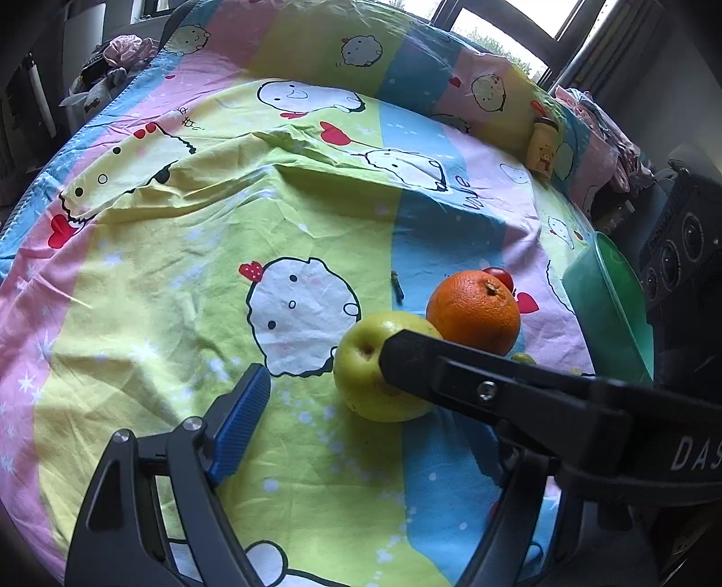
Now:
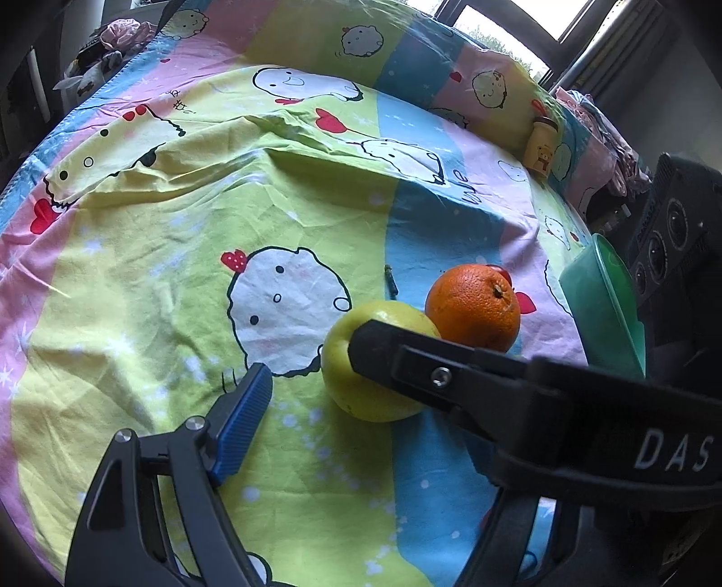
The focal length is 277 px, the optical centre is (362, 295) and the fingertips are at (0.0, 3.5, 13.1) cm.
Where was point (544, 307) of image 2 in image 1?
[546, 306]
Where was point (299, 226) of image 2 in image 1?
[309, 238]
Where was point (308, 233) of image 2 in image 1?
[318, 244]
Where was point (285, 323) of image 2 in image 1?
[300, 327]
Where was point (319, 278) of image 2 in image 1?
[329, 286]
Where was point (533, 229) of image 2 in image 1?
[534, 230]
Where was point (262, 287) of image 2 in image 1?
[278, 294]
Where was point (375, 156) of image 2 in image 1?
[379, 167]
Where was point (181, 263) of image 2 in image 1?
[201, 275]
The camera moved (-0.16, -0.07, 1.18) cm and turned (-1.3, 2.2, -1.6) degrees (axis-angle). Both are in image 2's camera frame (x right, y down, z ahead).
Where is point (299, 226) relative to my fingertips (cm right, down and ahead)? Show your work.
Same point in image 1: (309, 238)
Lens distortion: small
With the camera's turn undone = (309, 238) rotated by (1.3, -2.2, 1.6) degrees = (299, 229)
Disparity in y = 229 − 226 = 3 px, too small to triangulate
Estimated depth ≈ 16.1 cm
Right of the camera ≈ -3.8 cm
Down from the camera ≈ -4.1 cm
From the fingertips = (right, down, depth) − fingertips = (-3.8, -4.1, 16.1) − (0.0, 3.5, 13.1) = (-3.8, -7.6, 3.0) cm
Is that point where the fingertips would close? no
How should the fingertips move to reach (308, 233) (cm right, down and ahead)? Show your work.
Same point in image 1: (318, 244)
Lens distortion: small
With the camera's turn undone = (318, 244) rotated by (1.3, -2.2, 1.6) degrees = (308, 236)
Disparity in y = 236 − 233 = 3 px, too small to triangulate
Estimated depth ≈ 16.5 cm
Right of the camera = (x − centre x) × depth ÷ focal length = (308 − 362) × 16.5 ÷ 277 = -3.2 cm
Down from the camera = (y − centre y) × depth ÷ focal length = (233 − 295) × 16.5 ÷ 277 = -3.7 cm
From the fingertips = (right, down, depth) − fingertips = (-3.2, -3.7, 16.5) − (0.0, 3.5, 13.1) = (-3.2, -7.2, 3.4) cm
Is that point where the fingertips would close? no
